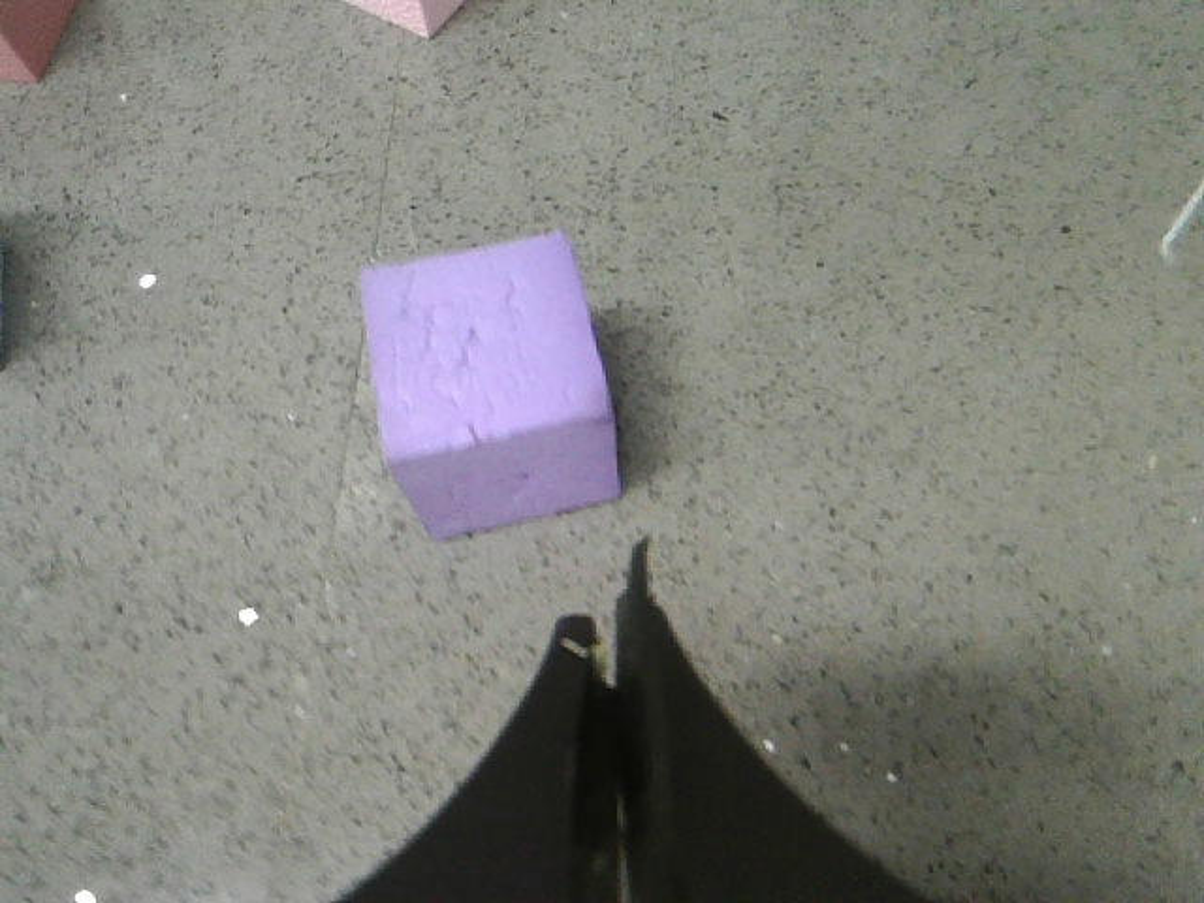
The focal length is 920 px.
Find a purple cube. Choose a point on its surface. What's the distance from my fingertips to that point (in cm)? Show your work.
Where the fingertips would meet: at (619, 683), depth ≈ 11.7 cm
Purple cube: at (495, 409), depth ≈ 23.2 cm
Forward = object depth − fingertip depth = 23.2 − 11.7 = 11.5 cm
Right of the fingertips ≈ -2.8 cm
Down from the fingertips ≈ -3.7 cm
Total distance = √(forward² + right² + down²) = √(11.5² + (-2.8)² + (-3.7)²) = 12.4 cm
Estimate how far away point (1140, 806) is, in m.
0.238
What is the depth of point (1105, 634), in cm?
25.8
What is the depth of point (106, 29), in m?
0.386
